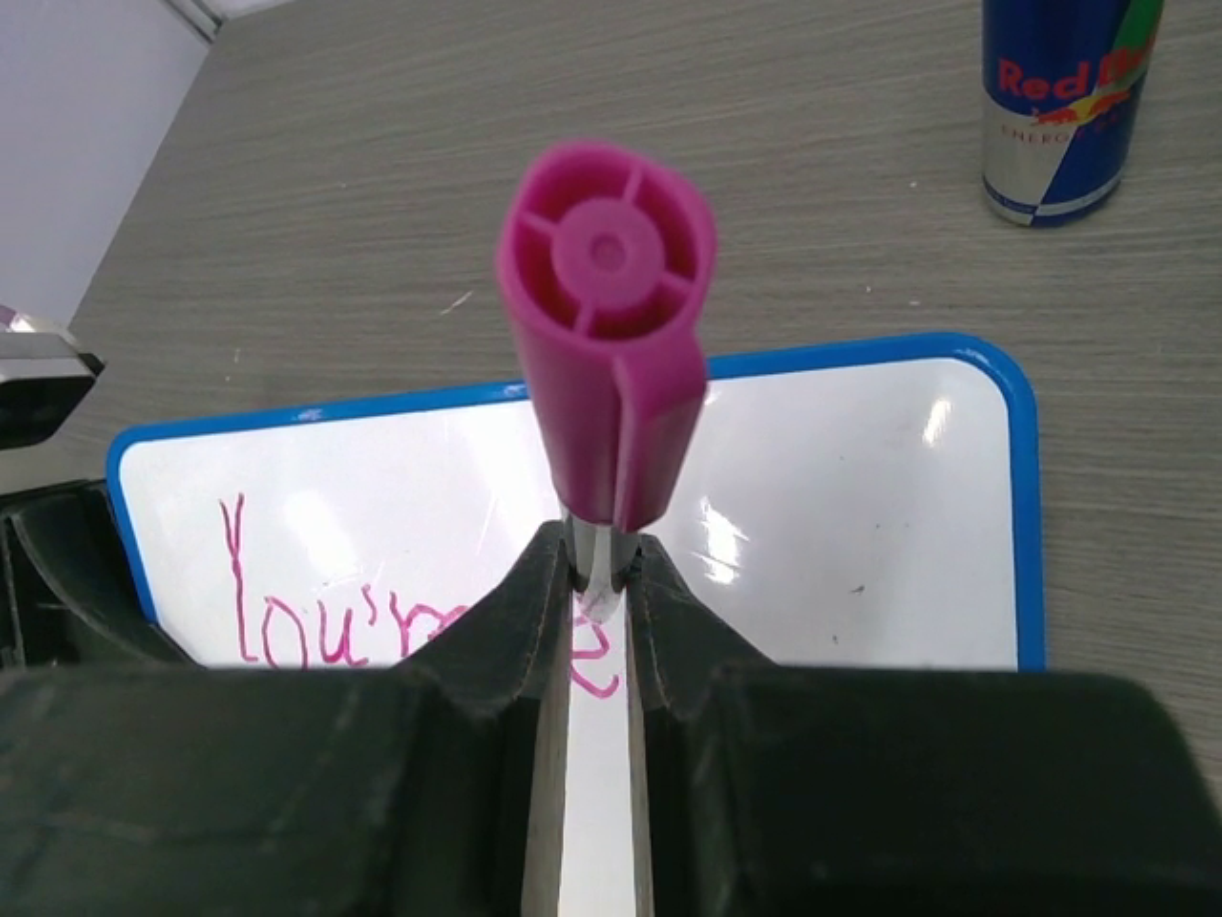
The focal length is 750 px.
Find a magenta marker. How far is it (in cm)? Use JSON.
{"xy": [608, 239], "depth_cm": 5.3}
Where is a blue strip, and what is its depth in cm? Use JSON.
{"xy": [944, 344], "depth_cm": 17.0}
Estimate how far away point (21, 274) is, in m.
0.652
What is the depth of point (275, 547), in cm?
25.1
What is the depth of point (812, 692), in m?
0.034
